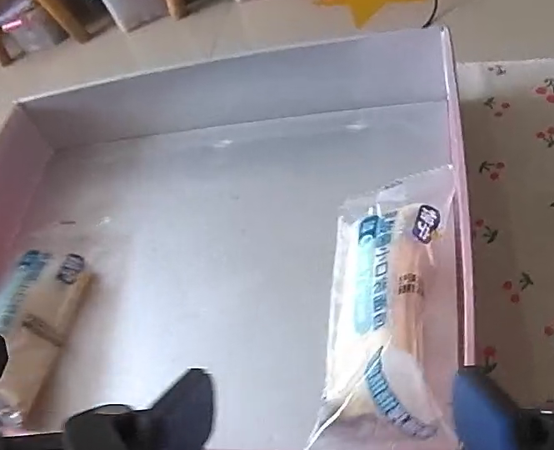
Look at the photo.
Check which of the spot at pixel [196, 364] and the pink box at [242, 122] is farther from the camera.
The pink box at [242, 122] is farther.
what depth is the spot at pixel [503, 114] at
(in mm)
It's about 287 mm away.
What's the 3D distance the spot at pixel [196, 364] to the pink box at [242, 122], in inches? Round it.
It's about 6 in.
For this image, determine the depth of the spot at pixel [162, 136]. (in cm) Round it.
About 35 cm.
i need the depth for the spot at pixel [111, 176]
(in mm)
346 mm or so.
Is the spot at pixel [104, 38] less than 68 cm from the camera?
No.
